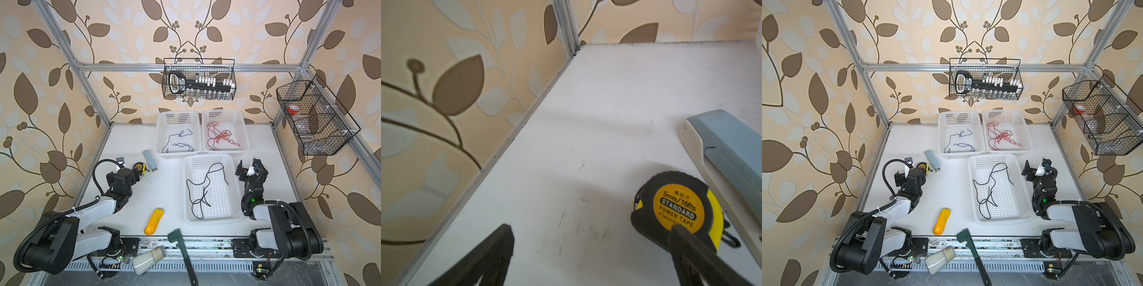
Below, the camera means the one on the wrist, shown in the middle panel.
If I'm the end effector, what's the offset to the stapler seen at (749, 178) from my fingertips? right by 12.8 cm, up by 0.6 cm, forward by 4.0 cm
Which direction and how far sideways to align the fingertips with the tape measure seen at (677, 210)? right by 7.8 cm
